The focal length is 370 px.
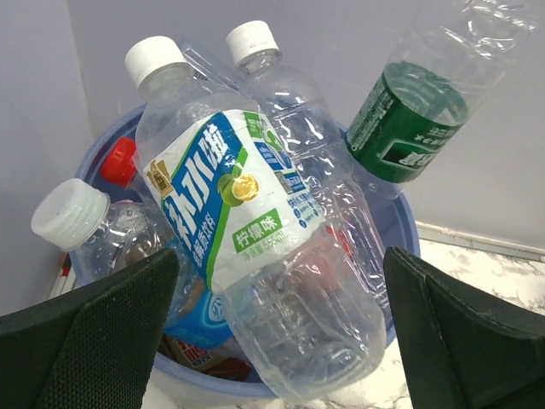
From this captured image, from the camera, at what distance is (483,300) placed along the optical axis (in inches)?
3.41

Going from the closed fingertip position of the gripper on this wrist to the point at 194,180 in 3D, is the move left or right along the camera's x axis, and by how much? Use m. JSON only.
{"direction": "left", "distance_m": 0.039}

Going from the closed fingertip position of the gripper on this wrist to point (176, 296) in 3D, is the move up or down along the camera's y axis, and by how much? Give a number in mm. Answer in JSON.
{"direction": "down", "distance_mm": 28}

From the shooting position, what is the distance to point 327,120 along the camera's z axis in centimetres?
23.8

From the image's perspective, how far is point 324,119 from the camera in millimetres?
236

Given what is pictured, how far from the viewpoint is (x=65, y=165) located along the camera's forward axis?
1.591ft

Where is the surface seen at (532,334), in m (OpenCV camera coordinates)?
(0.044, 0.022, 0.059)

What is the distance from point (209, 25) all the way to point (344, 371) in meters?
0.375

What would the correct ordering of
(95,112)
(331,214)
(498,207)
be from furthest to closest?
1. (498,207)
2. (95,112)
3. (331,214)

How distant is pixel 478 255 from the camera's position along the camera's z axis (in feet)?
2.180

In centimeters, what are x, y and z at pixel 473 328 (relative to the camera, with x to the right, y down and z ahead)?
(4.2, 2.6, 7.3)

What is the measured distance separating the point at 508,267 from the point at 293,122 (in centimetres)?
64.5

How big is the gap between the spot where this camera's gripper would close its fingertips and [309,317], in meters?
0.040

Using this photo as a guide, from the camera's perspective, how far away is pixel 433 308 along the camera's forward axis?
9.5 centimetres

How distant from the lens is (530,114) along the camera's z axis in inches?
18.07

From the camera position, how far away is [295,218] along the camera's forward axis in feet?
0.558

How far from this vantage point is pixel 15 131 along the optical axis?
35.9 cm

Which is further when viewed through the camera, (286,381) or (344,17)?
(344,17)

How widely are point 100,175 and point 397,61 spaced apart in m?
0.206

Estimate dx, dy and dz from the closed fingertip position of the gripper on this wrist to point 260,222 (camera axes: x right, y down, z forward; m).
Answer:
(-0.008, -0.012, 0.015)

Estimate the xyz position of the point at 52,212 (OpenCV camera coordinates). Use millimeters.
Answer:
(-100, 4, 174)

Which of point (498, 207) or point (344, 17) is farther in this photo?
point (498, 207)

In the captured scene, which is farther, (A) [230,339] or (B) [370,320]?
(A) [230,339]

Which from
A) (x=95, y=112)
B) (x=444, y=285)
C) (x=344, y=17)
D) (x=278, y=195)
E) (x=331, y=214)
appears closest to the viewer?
(x=444, y=285)

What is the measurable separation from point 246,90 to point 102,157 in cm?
11.2

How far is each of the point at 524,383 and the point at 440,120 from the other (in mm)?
186

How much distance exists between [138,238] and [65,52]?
13.19 inches
